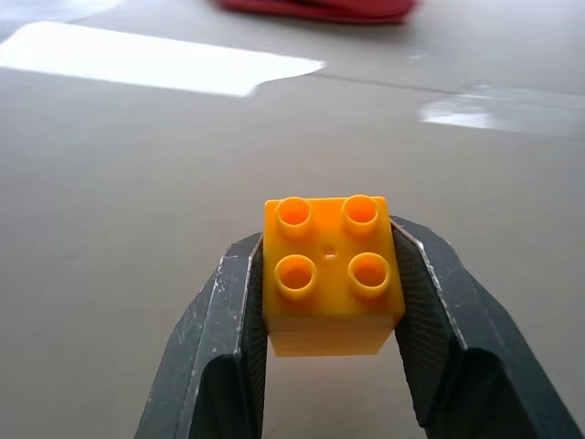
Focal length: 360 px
**Question:** Need the closer of point 102,29 and point 348,277 to the camera.
**Answer:** Point 348,277 is in front.

**Question:** How much farther away does point 278,53 sit than point 218,326? Use meters.
**Answer:** Roughly 0.211 m farther from the camera.

**Question:** How far is the yellow cube @ 334,275 from me, looking through this camera? Use meters.
**Answer:** Around 0.082 m.

**Question:** What's the distance to point 345,329 from the camera position? Use meters.
**Answer:** About 0.084 m from the camera.

**Question:** Could you estimate how far point 348,275 is from the camera? Use meters.
**Answer:** About 0.078 m from the camera.

